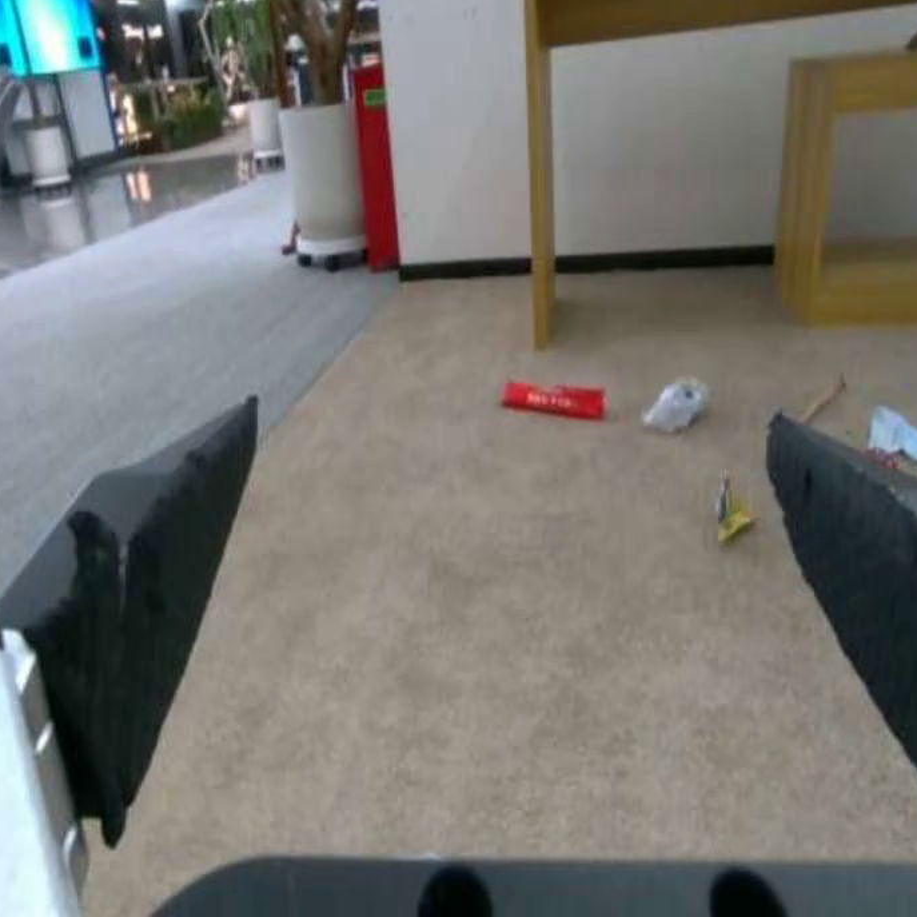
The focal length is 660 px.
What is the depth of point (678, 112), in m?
2.013
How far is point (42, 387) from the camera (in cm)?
183.5
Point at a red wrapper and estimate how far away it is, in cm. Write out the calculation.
Location: (562, 401)
Opposite edges: (504, 395), (605, 405)
Size in pixels = √((605 - 504)² + (405 - 395)²) = 101 px
Real size ≈ 21.3 cm
Depth = focal length · real size / size in pixels = 660 · 21.3 / 101 = 139.2 cm
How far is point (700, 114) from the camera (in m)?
2.000
